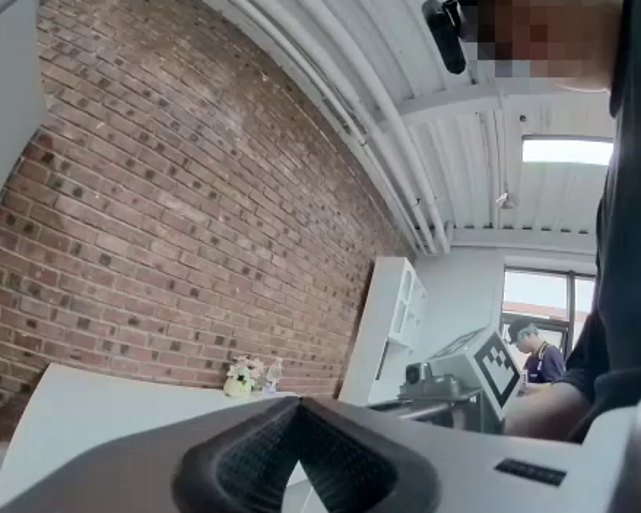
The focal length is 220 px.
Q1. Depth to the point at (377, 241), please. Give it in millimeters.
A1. 2133mm.

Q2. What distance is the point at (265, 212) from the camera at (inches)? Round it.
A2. 44in.

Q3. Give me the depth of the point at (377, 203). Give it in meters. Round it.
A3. 2.17m.

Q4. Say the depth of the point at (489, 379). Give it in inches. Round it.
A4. 5in.

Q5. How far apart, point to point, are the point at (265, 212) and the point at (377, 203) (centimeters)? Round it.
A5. 138cm.

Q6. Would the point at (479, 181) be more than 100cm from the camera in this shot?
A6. Yes.

